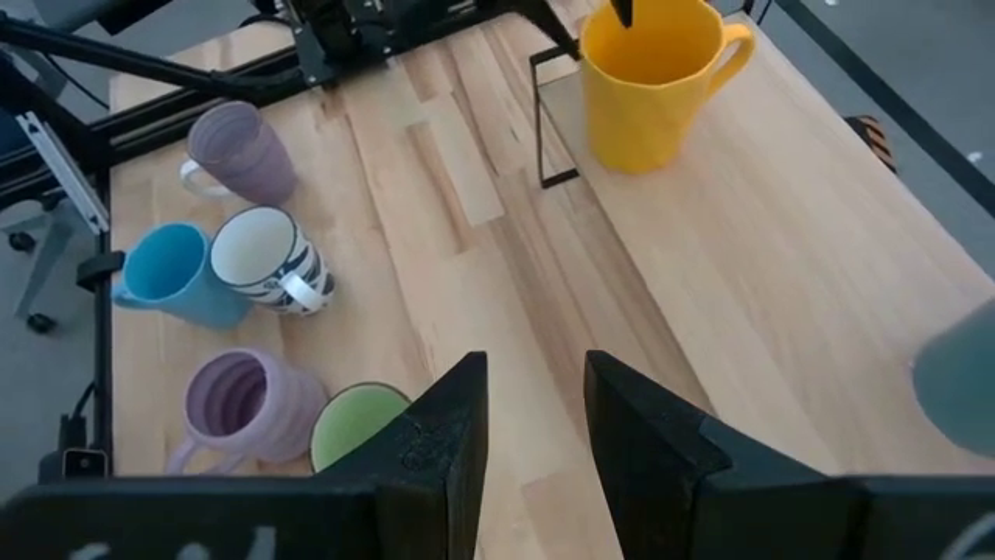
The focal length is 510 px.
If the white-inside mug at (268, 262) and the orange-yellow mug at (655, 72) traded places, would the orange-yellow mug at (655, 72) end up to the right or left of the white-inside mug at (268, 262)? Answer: Left
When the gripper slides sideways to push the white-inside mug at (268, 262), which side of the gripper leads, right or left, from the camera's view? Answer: Left
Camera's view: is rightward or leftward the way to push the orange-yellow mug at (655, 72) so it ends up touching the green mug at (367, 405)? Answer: Leftward
